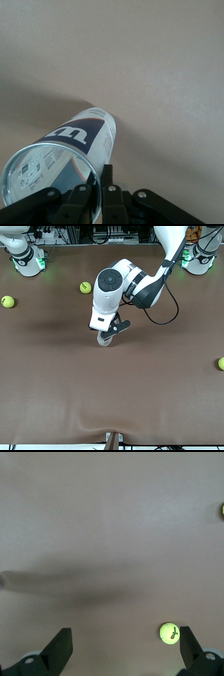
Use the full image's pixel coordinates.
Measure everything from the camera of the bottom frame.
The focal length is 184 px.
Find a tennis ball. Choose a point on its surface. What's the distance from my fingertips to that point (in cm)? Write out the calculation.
Where the fingertips would meet: at (126, 629), depth ≈ 16.4 cm
Tennis ball: at (170, 633), depth ≈ 60.3 cm
Ahead = object depth - fingertip depth = 60.3 - 16.4 = 43.9 cm
Right of the fingertips ≈ 11.6 cm
Down from the fingertips ≈ 17.2 cm
Straight-line distance = √(ahead² + right² + down²) = √(43.9² + 11.6² + 17.2²) = 48.6 cm
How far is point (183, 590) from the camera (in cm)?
63.8
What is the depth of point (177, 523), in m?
0.603
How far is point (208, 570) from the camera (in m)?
0.626
